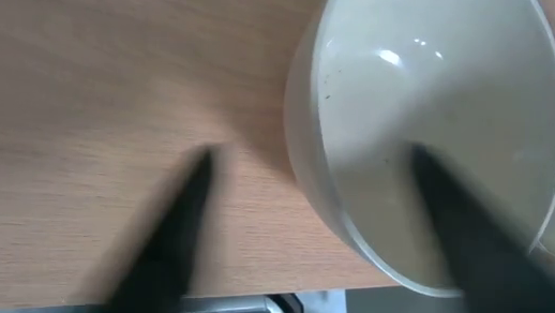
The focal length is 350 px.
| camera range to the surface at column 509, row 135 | 17.0 cm. |
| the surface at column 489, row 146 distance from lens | 17.5 cm. |
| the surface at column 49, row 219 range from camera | 12.9 cm. |
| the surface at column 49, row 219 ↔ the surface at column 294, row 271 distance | 10.7 cm. |
